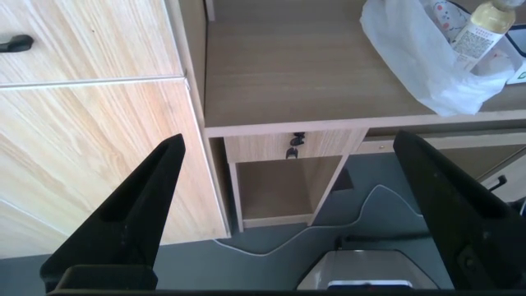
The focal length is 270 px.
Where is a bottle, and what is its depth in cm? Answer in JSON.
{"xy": [491, 20], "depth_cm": 44.6}
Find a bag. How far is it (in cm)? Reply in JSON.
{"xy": [400, 23], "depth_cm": 53.7}
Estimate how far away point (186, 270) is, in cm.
102.2
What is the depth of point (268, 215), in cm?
100.4
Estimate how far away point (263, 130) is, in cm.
49.3
